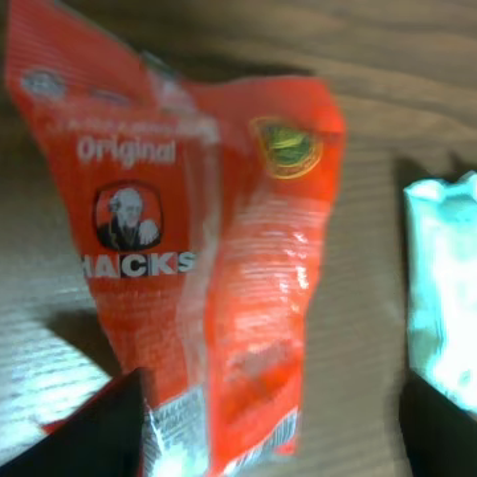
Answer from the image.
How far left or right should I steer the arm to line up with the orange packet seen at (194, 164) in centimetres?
2.0 to the left
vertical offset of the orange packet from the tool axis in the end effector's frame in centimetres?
3.8 up
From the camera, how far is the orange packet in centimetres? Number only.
11.9
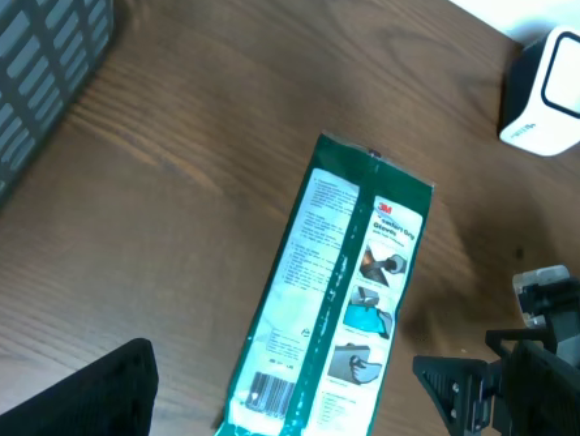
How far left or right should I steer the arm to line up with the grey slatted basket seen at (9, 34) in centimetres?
15.8 to the left
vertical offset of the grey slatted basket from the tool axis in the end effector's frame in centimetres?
6.0 up
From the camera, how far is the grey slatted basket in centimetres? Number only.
20.9
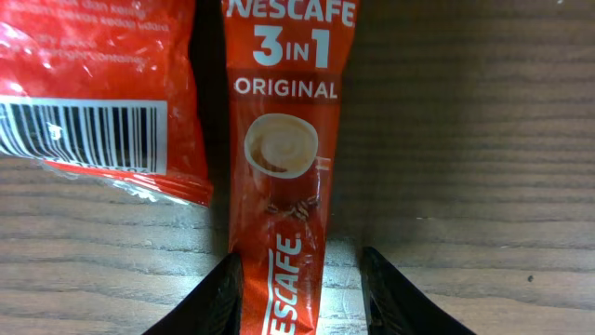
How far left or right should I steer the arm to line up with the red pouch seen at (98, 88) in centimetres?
3.7 to the left
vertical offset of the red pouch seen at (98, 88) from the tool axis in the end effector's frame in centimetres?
6.1 up
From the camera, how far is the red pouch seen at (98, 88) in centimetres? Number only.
5.6
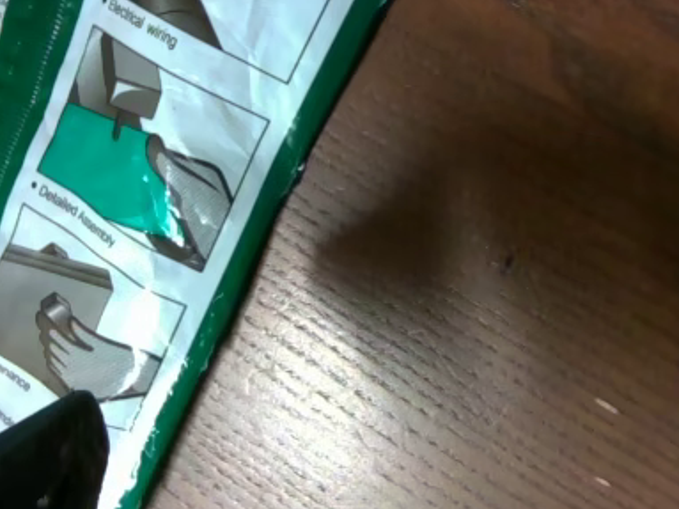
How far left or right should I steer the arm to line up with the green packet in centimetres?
6.5 to the left
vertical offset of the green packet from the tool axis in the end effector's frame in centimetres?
5.1 up
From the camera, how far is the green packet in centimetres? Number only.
13.1
